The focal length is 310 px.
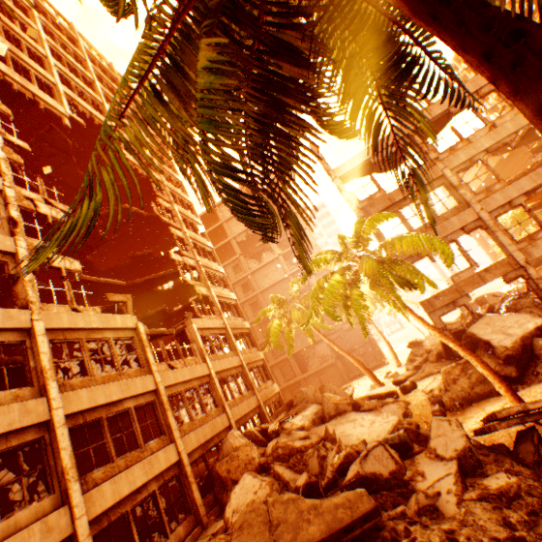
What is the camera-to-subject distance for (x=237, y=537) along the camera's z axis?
7.98m

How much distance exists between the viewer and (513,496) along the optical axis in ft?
23.8

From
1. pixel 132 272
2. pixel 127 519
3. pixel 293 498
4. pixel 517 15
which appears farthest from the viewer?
pixel 132 272

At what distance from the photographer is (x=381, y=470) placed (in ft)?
29.3

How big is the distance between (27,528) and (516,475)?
11.8 m

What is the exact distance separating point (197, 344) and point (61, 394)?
31.5 feet

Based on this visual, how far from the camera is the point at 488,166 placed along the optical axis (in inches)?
655

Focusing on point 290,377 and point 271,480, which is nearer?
point 271,480

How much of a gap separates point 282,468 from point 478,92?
21.3 metres

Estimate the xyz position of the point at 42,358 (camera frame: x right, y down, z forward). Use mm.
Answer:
(-7367, 2802, 9848)

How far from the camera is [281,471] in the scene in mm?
11125

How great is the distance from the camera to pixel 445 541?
6.75m

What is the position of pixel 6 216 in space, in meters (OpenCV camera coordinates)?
(-10.18, -2.11, 11.54)

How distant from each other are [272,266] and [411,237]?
32646 millimetres

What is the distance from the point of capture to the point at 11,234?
11.3 metres

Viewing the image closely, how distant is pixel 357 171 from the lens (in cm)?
1963

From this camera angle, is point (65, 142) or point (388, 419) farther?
point (65, 142)

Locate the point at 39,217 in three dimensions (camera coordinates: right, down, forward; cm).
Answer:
(-1392, -324, 1807)

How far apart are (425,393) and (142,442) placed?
1340 centimetres

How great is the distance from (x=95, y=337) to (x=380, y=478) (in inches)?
441

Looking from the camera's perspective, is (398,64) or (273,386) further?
(273,386)

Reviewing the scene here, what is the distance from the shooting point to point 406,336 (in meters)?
70.5

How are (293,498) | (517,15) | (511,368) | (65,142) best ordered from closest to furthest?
(517,15), (293,498), (511,368), (65,142)
